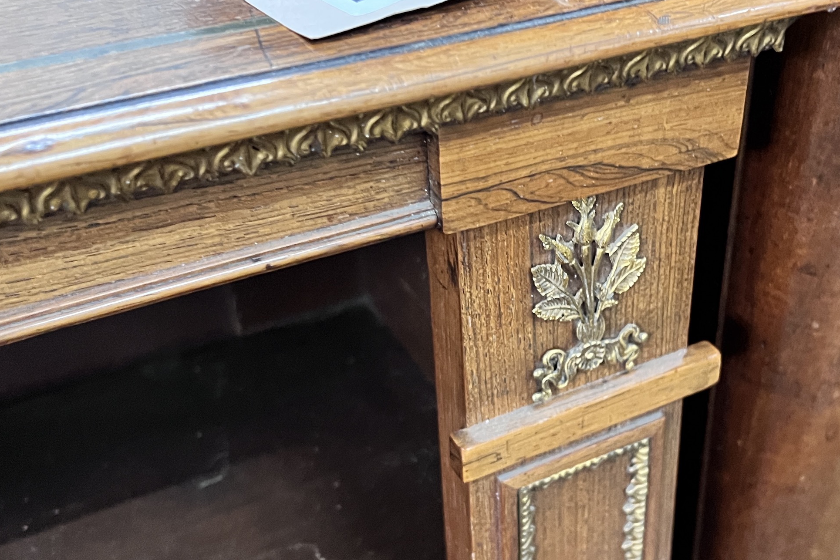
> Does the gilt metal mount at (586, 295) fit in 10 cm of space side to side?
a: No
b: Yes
b
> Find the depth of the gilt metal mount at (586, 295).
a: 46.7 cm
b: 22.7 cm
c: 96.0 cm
a
